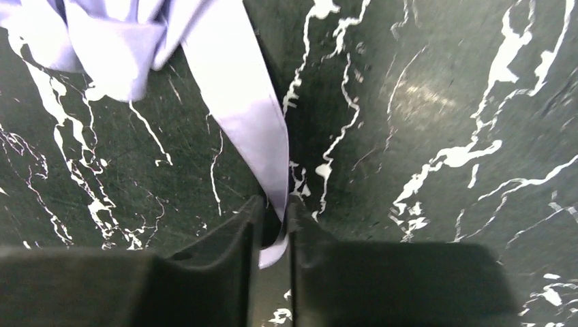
Question: Estimate the distance between the camera and the spot at pixel <510, 102>. Report lengths in millimetres.
Answer: roughly 107 millimeters

Question: which is deeper the strap at <245, 108> or the spot at pixel <522, 309>
Answer: the spot at pixel <522, 309>

Question: The spot at pixel <46, 164> from the strap at <245, 108>, distance in millimetres?
Answer: roughly 137 millimeters

Question: Judging from the image, how far is the spot at pixel <501, 16> from the spot at pixel <231, 125> in millimetres?
Answer: roughly 106 millimeters

